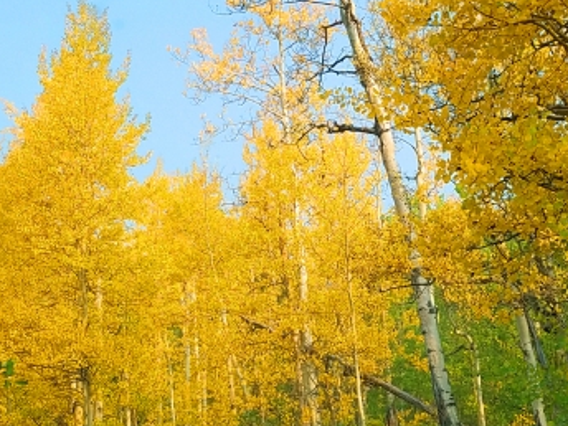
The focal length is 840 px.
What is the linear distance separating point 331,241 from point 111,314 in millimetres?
4752

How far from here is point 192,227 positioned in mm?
25307

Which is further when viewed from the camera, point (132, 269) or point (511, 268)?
point (132, 269)

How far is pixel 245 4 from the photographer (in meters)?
13.9

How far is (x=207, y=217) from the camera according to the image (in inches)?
986

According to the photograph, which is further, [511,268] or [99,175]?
[99,175]

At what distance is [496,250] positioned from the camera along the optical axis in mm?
7790

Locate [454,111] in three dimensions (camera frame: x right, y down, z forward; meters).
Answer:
(1.43, -0.84, 6.93)

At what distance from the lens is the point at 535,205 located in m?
6.30

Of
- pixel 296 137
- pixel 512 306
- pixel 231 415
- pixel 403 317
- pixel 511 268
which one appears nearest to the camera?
pixel 511 268

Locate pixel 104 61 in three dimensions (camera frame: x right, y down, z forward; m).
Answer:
(-3.96, -3.34, 18.89)

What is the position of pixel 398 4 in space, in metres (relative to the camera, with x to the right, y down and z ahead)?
(0.99, -1.79, 7.19)

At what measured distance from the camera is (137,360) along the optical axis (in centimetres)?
1690

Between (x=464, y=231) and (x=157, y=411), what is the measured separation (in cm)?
2587

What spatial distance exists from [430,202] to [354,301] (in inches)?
150

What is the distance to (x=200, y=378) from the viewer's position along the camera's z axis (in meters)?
25.0

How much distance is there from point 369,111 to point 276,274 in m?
11.5

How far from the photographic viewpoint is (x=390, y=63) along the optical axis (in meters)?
9.50

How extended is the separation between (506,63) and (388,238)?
677 centimetres

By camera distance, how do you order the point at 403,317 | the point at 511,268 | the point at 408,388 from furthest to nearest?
the point at 408,388 → the point at 403,317 → the point at 511,268

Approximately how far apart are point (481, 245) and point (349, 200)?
10.3m

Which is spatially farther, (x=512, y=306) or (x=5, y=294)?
(x=5, y=294)

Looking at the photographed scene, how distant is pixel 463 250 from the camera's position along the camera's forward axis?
8174 mm
